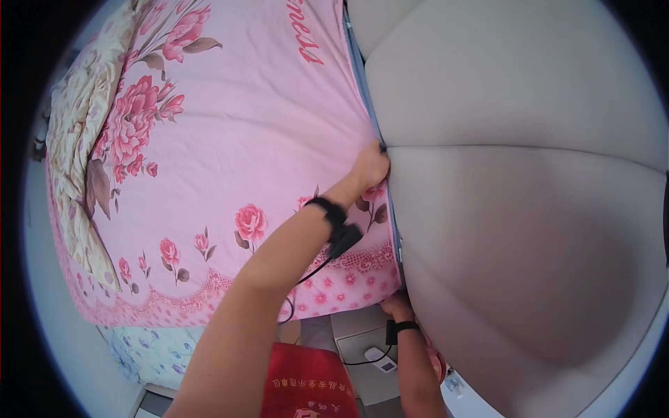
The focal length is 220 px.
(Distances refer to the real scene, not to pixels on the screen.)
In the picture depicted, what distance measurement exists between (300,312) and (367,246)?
0.250 m

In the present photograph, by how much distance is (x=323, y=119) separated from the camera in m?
0.410

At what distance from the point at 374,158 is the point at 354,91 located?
6.86 inches

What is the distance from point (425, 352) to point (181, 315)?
0.683 m

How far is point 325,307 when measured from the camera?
51.2 centimetres

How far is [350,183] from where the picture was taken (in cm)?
33.3

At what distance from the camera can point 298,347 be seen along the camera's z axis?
20.70 inches

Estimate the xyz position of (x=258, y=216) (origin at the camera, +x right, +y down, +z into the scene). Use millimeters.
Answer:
(-200, -4, 428)

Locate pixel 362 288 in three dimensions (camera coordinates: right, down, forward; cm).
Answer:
(2.2, 17.1, 50.7)

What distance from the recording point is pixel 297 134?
1.323ft

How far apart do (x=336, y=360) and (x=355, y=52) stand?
824mm

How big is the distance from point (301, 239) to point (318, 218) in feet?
0.134

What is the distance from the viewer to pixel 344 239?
0.343 metres

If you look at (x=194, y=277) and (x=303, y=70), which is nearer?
(x=303, y=70)

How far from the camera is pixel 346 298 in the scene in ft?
1.662

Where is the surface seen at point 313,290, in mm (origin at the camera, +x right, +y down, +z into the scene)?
(-94, 169, 484)

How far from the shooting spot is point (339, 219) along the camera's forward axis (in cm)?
32.8

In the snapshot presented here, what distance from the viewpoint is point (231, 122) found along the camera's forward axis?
0.371 meters

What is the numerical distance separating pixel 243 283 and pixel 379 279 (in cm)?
35.8
